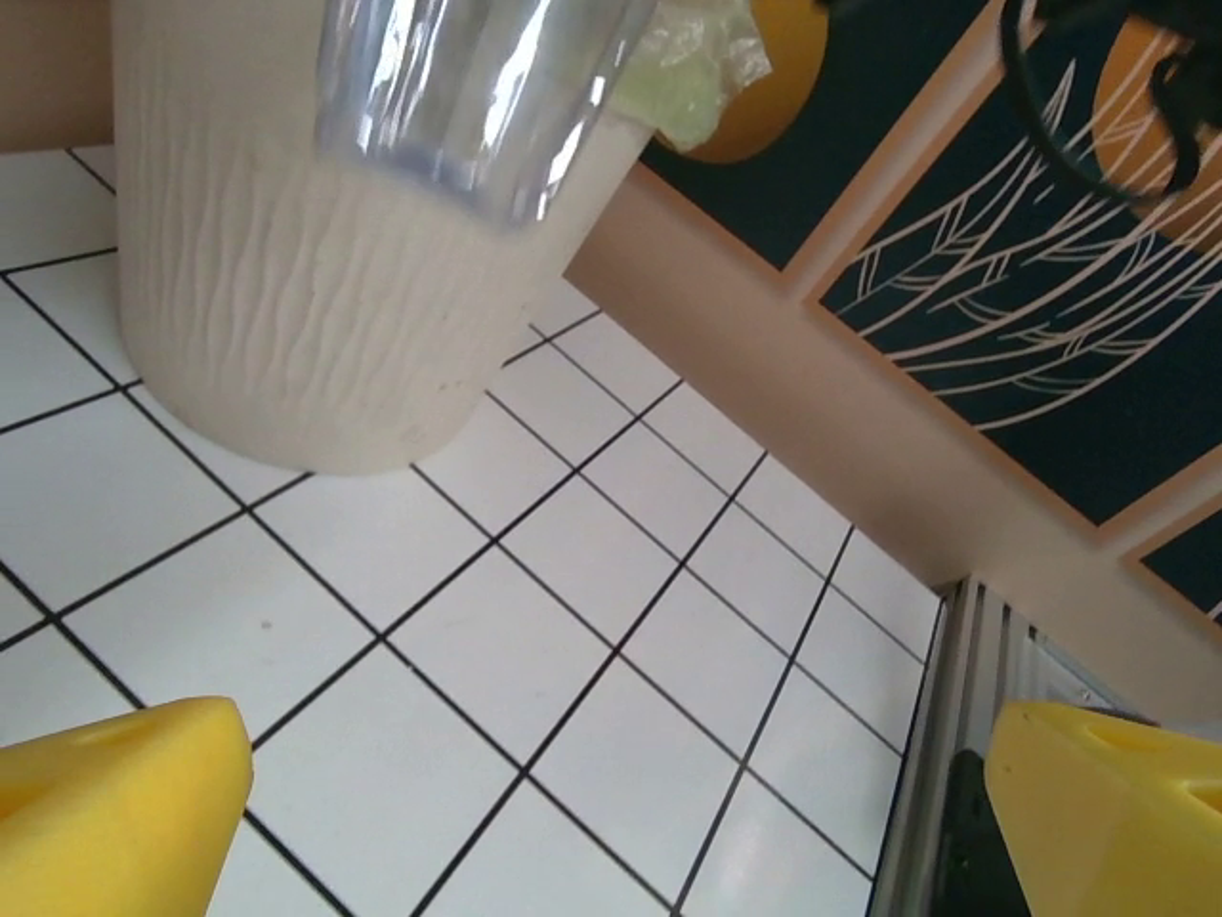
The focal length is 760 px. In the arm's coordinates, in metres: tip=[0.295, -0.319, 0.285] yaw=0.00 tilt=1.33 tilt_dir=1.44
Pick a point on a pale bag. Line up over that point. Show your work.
Pale bag: pixel (697, 58)
Where the gripper would land: below the picture
Gap right in the picture ≈ 0.021 m
Gap up in the picture ≈ 0.256 m
Picture right, in the arm's axes = (cos(yaw), sin(yaw)) = (cos(0.00), sin(0.00)) = (1.000, 0.000)
Picture up, in the arm's axes = (-sin(yaw), cos(yaw)) = (0.000, 1.000)
Move = gap right * picture right + gap up * picture up = 0.021 * (1.000, 0.000) + 0.256 * (0.000, 1.000) = (0.021, 0.256) m
Goal = tip + move = (0.295, -0.319) + (0.021, 0.256) = (0.316, -0.063) m
Distance to move = sqrt(0.021^2 + 0.256^2) = 0.257 m
Lined up already (within 0.02 m)? 0.257 >= 0.02, so no
